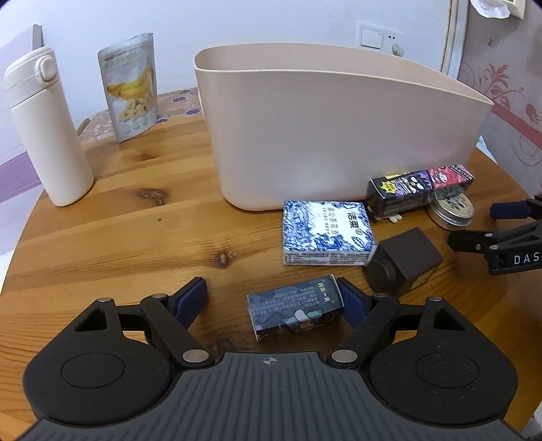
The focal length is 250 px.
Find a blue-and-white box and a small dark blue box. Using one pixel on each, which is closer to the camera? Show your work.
Blue-and-white box: pixel (326, 237), depth ~ 16.6 cm
Small dark blue box: pixel (294, 312), depth ~ 12.2 cm
Compare the depths: 12.2 < 16.6
Closer: small dark blue box
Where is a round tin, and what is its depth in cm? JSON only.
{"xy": [451, 212], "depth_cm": 18.7}
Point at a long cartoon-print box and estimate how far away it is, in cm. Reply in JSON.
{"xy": [419, 188], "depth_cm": 17.7}
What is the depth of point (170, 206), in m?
0.22
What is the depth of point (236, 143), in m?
0.15
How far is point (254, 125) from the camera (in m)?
0.14
